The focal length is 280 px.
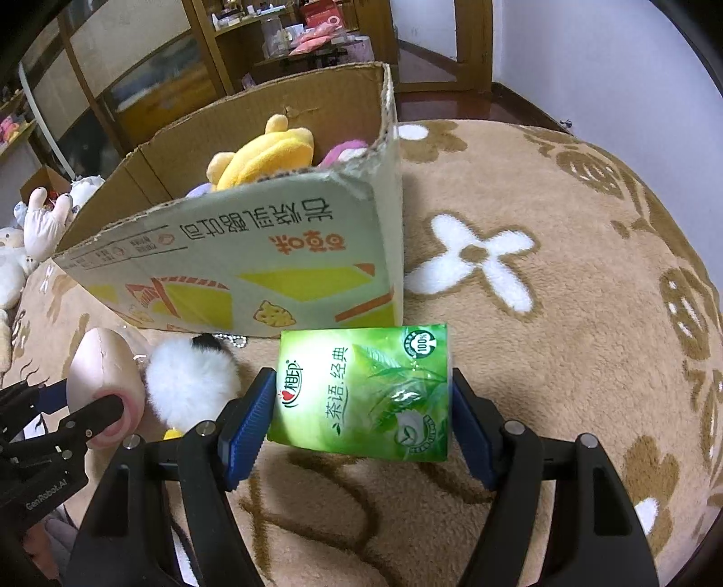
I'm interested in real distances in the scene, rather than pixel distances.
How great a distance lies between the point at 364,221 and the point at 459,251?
0.118 metres

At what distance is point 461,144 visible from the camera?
0.798 feet

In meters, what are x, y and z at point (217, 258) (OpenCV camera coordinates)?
(-0.055, -0.016, 0.098)

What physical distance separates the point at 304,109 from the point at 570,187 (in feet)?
0.791

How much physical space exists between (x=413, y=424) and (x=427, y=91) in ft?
6.625

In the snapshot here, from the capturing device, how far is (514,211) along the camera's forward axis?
0.606ft

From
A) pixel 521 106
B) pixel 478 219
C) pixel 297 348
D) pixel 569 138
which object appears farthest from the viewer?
pixel 521 106

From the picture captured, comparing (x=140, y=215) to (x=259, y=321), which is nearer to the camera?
(x=140, y=215)

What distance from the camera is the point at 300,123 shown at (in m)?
0.176

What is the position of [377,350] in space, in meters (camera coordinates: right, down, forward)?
(0.007, 0.019, 0.105)

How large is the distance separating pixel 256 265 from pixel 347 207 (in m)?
0.046

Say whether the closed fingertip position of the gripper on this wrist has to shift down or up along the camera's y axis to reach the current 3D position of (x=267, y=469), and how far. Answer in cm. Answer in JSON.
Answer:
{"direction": "down", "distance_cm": 5.8}

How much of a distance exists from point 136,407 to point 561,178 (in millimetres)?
391

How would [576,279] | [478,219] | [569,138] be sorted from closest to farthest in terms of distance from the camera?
[576,279], [478,219], [569,138]

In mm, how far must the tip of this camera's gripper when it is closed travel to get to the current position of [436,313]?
59

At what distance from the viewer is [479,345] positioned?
0.143m

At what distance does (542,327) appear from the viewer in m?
0.138

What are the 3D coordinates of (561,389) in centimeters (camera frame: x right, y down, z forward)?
(11.1, 5.0, 11.9)

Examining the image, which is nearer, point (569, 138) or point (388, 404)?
point (388, 404)

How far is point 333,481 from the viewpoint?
120 mm

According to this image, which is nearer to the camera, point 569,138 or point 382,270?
point 382,270

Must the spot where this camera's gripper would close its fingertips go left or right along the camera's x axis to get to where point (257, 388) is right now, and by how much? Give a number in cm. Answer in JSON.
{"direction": "left", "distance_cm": 4.0}

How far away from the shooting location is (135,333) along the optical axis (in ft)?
0.637

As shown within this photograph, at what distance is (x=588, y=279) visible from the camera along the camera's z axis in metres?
0.144

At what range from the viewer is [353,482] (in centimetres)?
11.8

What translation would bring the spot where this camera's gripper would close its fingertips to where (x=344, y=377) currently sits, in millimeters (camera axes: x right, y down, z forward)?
(-7, -7, -27)

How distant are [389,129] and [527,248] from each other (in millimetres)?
140
